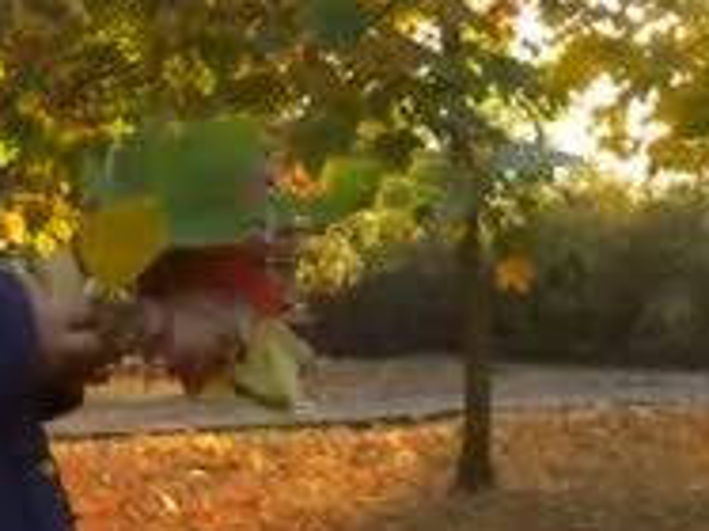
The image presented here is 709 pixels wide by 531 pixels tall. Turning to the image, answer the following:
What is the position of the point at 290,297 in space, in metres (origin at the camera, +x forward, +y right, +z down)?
(1.96, -0.06, 0.03)

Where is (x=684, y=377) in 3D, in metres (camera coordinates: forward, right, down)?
(21.27, 3.12, 1.06)

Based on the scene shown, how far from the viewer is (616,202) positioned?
78.9 feet

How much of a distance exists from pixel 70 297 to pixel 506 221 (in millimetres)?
3209

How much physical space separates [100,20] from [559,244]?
19494mm

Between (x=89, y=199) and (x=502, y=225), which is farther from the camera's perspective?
(x=502, y=225)

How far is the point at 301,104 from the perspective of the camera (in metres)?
4.68

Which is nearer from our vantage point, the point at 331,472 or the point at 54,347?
the point at 54,347

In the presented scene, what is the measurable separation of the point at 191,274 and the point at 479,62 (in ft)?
9.33

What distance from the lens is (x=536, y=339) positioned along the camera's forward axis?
2458 cm

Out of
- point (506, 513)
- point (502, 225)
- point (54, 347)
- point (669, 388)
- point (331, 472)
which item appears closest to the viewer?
point (54, 347)

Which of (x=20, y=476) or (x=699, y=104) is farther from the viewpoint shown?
(x=699, y=104)

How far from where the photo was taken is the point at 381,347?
2549 centimetres

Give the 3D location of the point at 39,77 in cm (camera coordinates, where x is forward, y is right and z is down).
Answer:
(514, -74, -44)

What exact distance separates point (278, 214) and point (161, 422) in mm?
12879

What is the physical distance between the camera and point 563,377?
70.4 feet

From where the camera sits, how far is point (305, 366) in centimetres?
204

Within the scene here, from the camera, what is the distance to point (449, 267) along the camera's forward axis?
25.0 m

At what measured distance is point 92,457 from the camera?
10943 mm

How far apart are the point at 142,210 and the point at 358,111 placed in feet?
8.68

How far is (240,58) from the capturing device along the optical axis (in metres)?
4.67

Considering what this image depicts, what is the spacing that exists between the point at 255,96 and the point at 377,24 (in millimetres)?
352

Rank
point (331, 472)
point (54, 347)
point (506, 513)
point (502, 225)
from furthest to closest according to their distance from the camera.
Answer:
1. point (331, 472)
2. point (506, 513)
3. point (502, 225)
4. point (54, 347)
